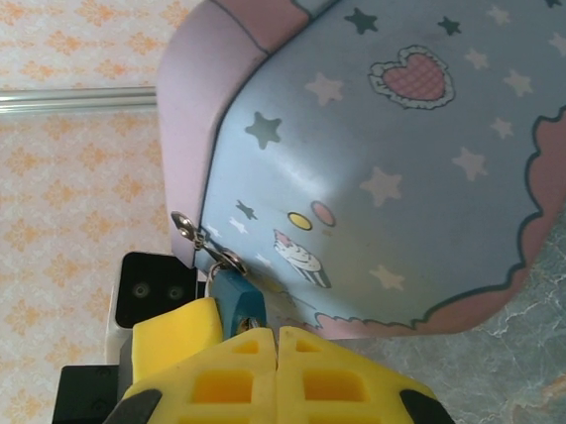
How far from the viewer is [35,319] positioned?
653 millimetres

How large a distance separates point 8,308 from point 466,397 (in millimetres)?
714

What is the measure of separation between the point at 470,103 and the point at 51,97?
85.2 centimetres

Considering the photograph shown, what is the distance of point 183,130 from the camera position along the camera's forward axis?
8.0 cm

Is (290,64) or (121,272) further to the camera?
(121,272)

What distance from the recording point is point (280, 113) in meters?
0.06

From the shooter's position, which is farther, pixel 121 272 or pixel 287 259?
pixel 121 272

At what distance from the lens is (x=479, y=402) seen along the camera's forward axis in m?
0.21

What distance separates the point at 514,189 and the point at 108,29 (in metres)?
0.71

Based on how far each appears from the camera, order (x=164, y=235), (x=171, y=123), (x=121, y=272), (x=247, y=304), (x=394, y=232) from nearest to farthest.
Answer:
1. (x=394, y=232)
2. (x=171, y=123)
3. (x=247, y=304)
4. (x=121, y=272)
5. (x=164, y=235)

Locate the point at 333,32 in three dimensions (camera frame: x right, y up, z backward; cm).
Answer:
(0.9, 3.2, -6.8)

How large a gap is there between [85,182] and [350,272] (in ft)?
2.52

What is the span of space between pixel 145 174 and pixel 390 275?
76.3cm

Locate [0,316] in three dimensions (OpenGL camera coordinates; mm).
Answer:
(-472, -175, -642)

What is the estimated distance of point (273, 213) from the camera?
0.269ft

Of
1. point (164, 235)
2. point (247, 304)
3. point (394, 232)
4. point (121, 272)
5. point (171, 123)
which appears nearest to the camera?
point (394, 232)

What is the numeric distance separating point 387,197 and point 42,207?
2.597 feet

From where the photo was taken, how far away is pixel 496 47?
0.239 feet

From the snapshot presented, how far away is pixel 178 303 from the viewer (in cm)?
20.8

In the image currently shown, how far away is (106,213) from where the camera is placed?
729mm

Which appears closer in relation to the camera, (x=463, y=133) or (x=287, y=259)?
(x=463, y=133)

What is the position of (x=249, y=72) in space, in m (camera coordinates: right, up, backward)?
(-0.006, 0.023, -0.063)

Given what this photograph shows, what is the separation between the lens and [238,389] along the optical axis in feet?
0.24
